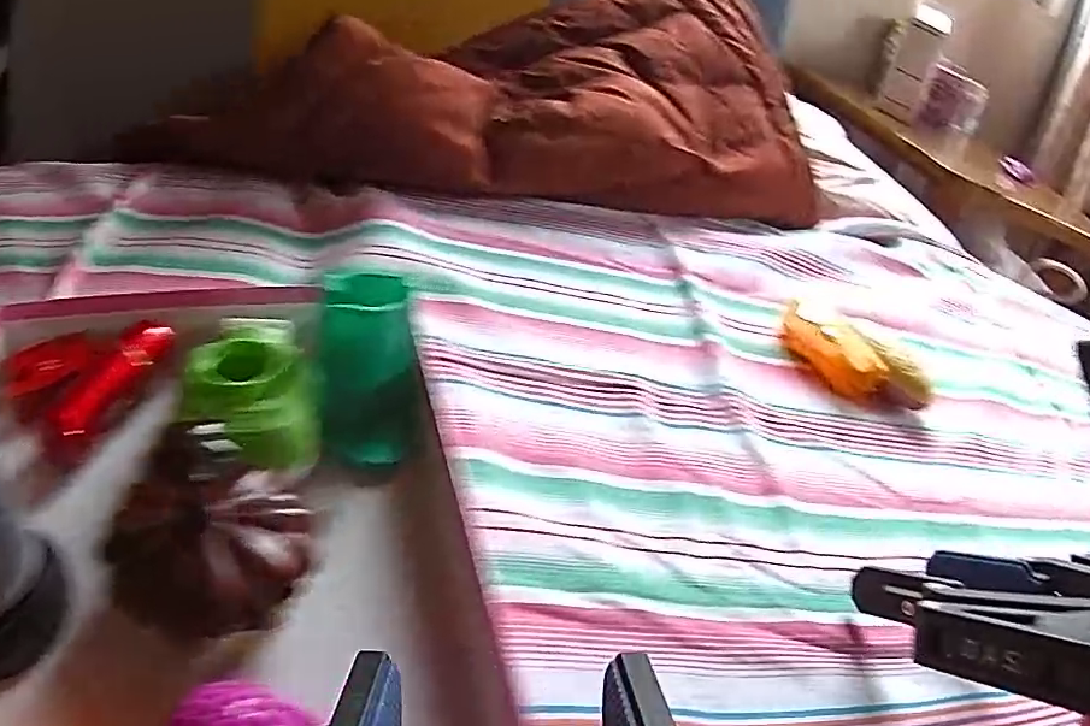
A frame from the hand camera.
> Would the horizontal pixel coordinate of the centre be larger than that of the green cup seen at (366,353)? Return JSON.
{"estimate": "yes"}
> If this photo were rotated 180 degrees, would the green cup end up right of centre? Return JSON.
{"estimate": "yes"}
